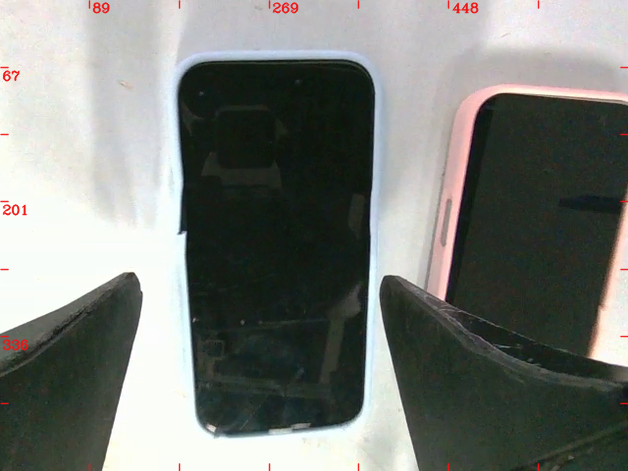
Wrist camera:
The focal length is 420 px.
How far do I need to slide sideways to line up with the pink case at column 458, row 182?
Right by 7.7 centimeters.

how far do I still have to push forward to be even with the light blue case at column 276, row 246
1.7 centimeters.

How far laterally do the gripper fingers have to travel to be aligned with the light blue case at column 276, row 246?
Right by 0.7 centimeters.

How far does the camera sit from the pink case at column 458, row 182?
16.1 centimeters.

